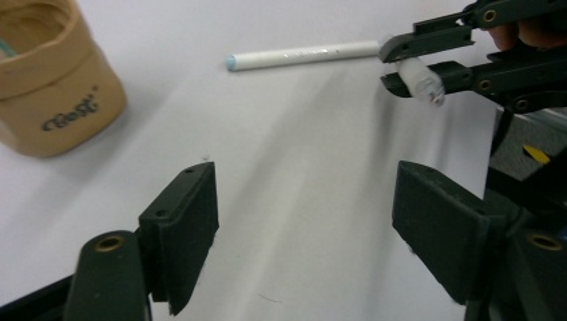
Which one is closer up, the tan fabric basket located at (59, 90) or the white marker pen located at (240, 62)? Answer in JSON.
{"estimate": "tan fabric basket"}
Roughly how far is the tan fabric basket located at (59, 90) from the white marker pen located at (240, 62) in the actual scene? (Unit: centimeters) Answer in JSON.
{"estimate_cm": 12.8}
